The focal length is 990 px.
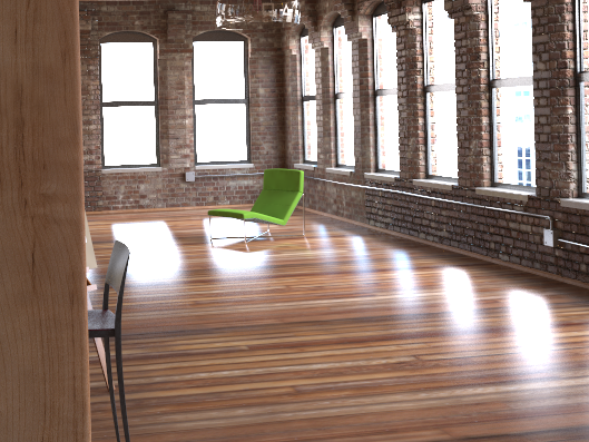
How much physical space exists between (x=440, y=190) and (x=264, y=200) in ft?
7.83

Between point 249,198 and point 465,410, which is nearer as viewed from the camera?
point 465,410

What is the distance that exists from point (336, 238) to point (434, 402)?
6549 mm

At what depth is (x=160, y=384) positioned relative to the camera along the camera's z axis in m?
5.45

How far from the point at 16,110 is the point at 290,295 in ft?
21.4

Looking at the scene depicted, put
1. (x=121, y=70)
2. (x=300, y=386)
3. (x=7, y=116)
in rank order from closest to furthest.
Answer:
(x=7, y=116), (x=300, y=386), (x=121, y=70)

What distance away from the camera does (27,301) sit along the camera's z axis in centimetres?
165

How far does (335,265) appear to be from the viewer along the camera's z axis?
962cm

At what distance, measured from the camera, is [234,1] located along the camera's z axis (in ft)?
29.4

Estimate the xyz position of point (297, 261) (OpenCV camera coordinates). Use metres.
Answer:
(0.03, 0.39, 9.93)

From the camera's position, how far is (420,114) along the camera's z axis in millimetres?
11254

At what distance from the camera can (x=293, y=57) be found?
50.5 ft

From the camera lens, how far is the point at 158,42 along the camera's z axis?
597 inches

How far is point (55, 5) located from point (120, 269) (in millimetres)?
2107

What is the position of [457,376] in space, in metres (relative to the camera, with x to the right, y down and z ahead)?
(0.87, 0.84, 5.60)

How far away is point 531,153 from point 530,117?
32 cm

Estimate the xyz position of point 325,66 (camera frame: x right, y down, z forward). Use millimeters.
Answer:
(446, -2198, 14010)

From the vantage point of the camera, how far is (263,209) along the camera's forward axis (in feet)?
39.4

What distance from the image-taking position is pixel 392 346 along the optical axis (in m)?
6.30

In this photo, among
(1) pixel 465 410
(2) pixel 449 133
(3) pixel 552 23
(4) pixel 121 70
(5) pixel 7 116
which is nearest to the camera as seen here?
(5) pixel 7 116

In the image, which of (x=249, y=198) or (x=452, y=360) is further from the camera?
(x=249, y=198)

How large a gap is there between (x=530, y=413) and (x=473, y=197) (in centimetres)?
523
